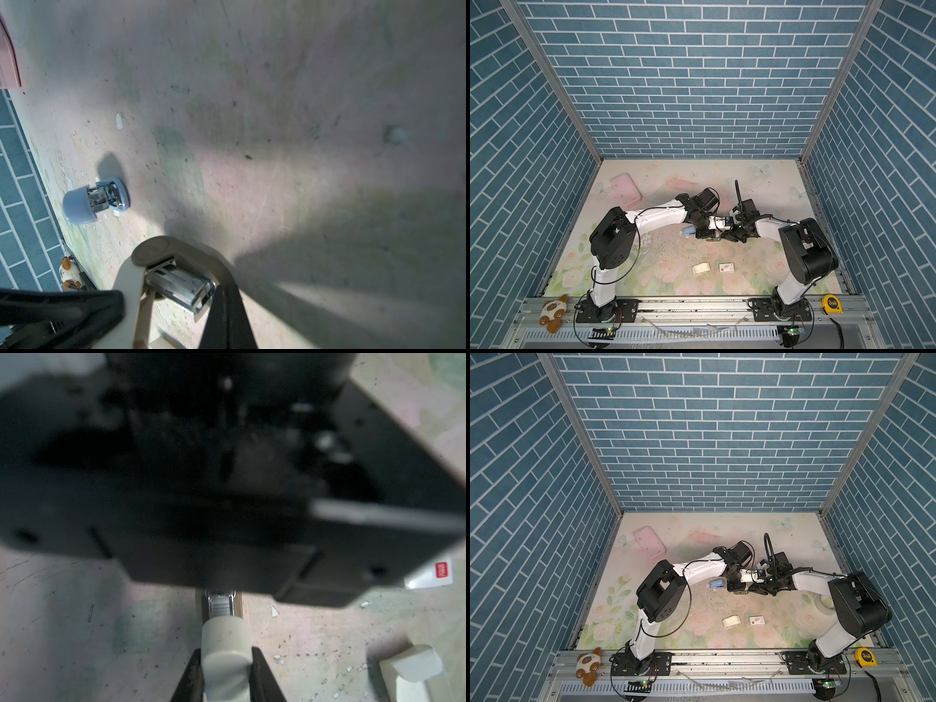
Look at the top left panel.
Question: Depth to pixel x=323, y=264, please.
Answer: 6.7 centimeters

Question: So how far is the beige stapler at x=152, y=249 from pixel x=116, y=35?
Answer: 11.6 centimeters

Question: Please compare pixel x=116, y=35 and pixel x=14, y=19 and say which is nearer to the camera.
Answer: pixel x=116, y=35

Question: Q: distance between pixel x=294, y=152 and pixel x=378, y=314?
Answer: 5.3 centimeters

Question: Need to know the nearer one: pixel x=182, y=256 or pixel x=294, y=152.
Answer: pixel x=294, y=152

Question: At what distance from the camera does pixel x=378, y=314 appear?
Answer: 6.1 centimeters

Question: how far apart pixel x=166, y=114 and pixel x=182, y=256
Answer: 7.3 centimeters

